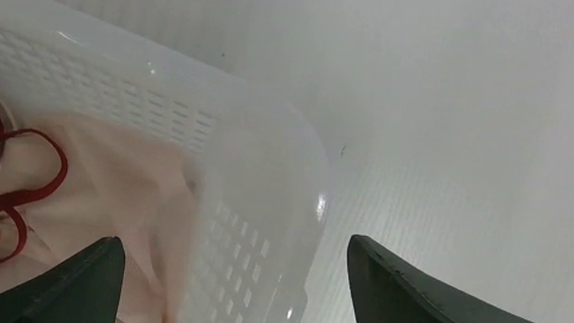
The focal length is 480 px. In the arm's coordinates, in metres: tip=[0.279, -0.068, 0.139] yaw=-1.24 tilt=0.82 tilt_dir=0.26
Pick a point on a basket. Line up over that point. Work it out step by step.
Basket: at (30, 50)
Spot straight below the gripper: (223, 217)
Offset right in the image ≈ -0.075 m
Offset up in the image ≈ 0.070 m
Image right, in the arm's axes = (cos(yaw), sin(yaw)) = (cos(-1.24), sin(-1.24)) = (0.325, -0.946)
Image up, in the arm's axes = (-sin(yaw), cos(yaw)) = (0.946, 0.325)
Move = offset right * image right + offset up * image up = -0.075 * (0.325, -0.946) + 0.070 * (0.946, 0.325) = (0.042, 0.094) m
New position = tip + move = (0.279, -0.068) + (0.042, 0.094) = (0.321, 0.026) m
Length of the move = sqrt(0.042^2 + 0.094^2) = 0.103 m
Lined up already (within 0.02 m)? 0.103 >= 0.02, so no
